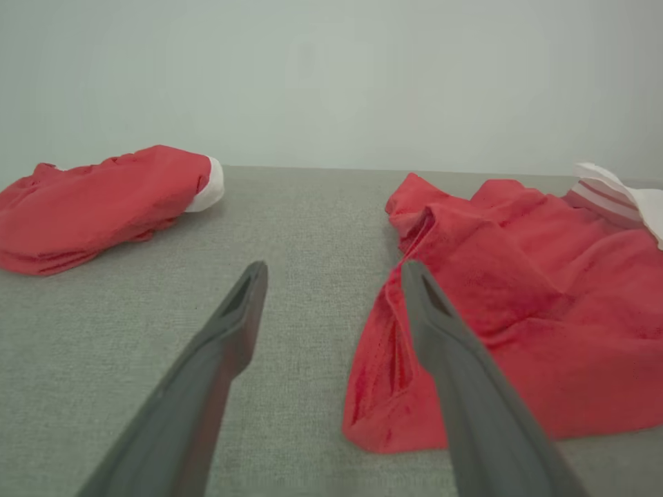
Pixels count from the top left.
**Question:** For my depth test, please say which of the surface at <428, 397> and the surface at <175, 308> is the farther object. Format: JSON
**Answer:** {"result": "surface at <175, 308>"}

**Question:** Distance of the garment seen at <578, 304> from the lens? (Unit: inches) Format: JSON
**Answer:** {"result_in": 8.9}

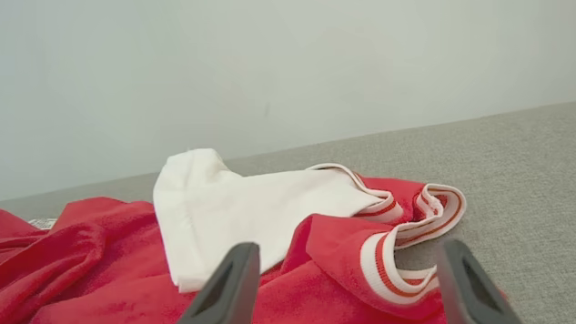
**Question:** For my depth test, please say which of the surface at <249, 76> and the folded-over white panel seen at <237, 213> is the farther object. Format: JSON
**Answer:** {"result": "surface at <249, 76>"}

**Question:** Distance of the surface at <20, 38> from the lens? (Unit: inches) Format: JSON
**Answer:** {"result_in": 25.7}

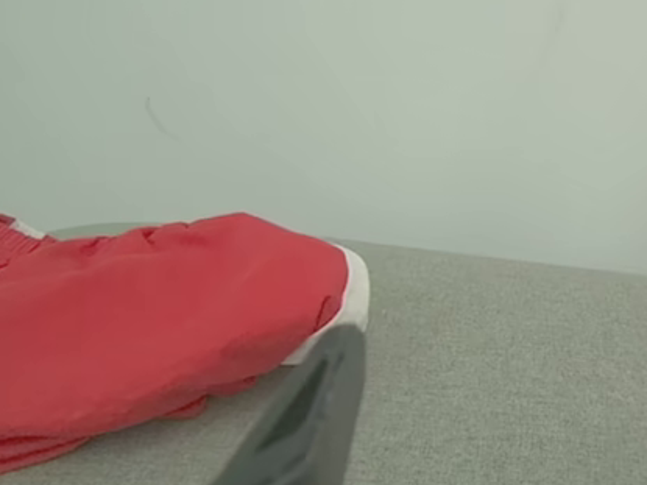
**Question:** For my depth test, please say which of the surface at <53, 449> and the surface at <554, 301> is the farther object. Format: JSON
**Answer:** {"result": "surface at <554, 301>"}

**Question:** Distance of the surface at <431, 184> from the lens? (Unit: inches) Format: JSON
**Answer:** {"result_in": 25.4}

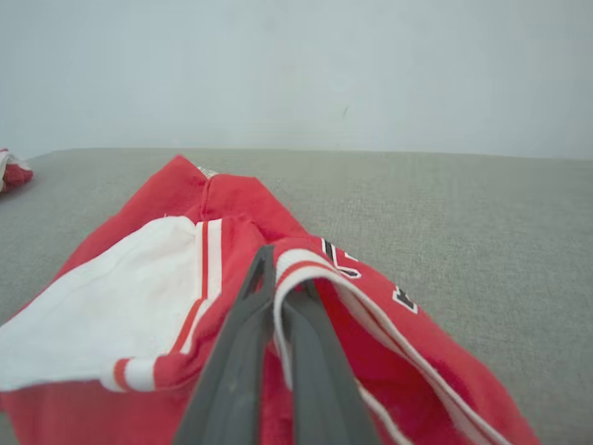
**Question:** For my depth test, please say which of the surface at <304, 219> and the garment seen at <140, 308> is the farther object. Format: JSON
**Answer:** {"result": "surface at <304, 219>"}

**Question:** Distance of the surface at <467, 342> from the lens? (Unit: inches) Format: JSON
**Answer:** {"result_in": 6.1}

